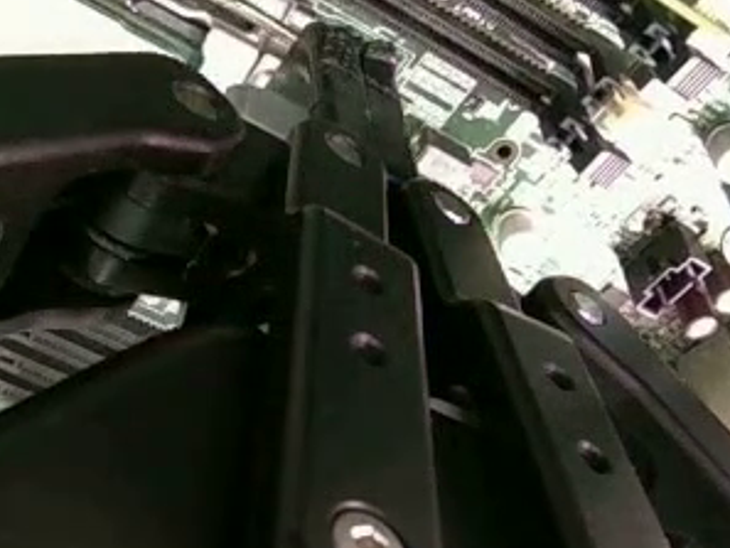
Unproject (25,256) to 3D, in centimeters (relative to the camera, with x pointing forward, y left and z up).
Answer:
(11.0, 3.9, 0.2)

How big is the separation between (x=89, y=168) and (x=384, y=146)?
2.12 inches

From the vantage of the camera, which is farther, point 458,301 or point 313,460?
point 458,301

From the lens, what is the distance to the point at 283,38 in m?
0.173

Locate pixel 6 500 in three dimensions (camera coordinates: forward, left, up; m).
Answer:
(0.064, 0.024, -0.015)

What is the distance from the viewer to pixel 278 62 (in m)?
0.172

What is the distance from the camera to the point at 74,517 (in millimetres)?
67

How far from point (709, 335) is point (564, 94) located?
7.4 cm

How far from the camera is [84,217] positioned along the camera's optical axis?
110 millimetres

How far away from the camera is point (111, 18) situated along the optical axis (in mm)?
165

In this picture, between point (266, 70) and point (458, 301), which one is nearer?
point (458, 301)

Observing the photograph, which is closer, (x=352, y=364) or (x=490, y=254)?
(x=352, y=364)

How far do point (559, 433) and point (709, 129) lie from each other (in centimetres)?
11.3

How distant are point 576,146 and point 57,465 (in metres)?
0.125

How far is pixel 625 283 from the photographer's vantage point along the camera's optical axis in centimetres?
21.2

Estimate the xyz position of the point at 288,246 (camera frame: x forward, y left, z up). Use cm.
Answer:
(10.1, 0.8, 0.3)

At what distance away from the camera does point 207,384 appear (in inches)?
3.36

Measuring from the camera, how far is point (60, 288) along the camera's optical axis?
0.360ft

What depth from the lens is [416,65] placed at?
0.588 feet

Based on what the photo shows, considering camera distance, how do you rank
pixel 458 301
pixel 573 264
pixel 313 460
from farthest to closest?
pixel 573 264 → pixel 458 301 → pixel 313 460

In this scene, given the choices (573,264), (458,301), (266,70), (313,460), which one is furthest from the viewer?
(573,264)

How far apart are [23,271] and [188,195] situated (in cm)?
2.1

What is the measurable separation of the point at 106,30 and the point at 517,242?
88 millimetres
